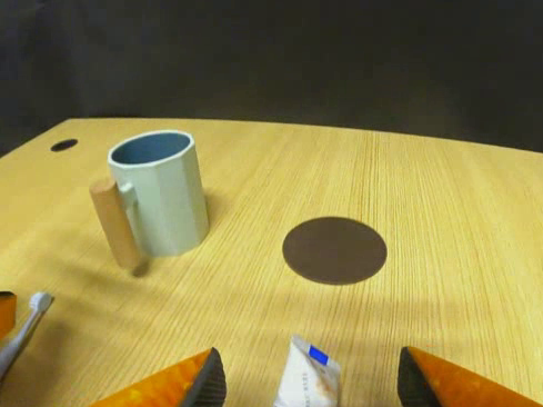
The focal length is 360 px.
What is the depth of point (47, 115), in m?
0.55
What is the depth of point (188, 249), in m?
0.30
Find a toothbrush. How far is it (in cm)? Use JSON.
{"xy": [42, 299], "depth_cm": 22.8}
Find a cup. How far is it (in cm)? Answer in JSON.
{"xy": [151, 208], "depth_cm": 26.3}
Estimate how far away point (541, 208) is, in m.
0.35
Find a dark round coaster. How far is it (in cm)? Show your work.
Location: (333, 247)
Edge pixels: (282, 250), (386, 250)
Size in pixels = 386 - 282 = 104 px
Actual size ≈ 8.9 cm
Depth = focal length * actual size / size in pixels = 360 * 8.9 / 104 = 30.8 cm
